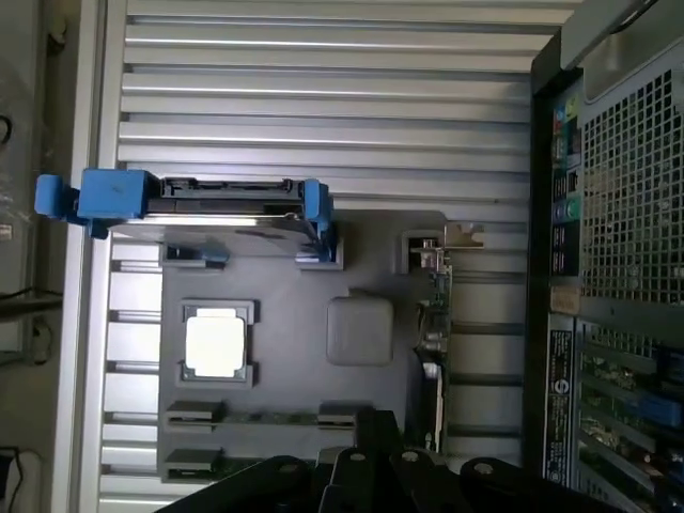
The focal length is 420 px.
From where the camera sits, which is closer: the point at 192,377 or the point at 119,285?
the point at 192,377

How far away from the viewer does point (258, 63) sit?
338 mm

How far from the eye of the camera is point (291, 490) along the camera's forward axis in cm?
9.2

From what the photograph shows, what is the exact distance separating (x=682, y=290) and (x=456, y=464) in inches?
8.17

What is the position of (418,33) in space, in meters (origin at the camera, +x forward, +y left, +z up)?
(0.336, -0.062, 0.183)

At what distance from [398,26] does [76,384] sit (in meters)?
0.383

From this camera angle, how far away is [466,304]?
12.88 inches

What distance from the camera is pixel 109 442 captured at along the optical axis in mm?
328

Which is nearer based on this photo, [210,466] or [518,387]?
[210,466]

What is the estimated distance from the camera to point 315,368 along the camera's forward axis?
1.050 ft

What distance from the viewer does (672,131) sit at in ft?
0.634

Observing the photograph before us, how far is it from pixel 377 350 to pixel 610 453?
190 millimetres

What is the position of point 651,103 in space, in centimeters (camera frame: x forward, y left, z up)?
(21.2, -15.8, 8.1)

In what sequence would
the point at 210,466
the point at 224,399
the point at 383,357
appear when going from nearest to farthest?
the point at 383,357
the point at 210,466
the point at 224,399

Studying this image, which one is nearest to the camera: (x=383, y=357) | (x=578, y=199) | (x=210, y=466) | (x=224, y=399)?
(x=383, y=357)

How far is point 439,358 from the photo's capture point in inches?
9.81

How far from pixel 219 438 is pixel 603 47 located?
1.251ft

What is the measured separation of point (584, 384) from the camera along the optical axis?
299 mm

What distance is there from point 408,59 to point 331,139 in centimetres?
9.0

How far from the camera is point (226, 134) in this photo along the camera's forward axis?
337 millimetres

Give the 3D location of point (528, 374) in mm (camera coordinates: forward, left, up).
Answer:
(306, -137, -83)

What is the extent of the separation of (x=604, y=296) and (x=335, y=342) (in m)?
0.167

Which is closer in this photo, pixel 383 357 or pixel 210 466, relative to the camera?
pixel 383 357
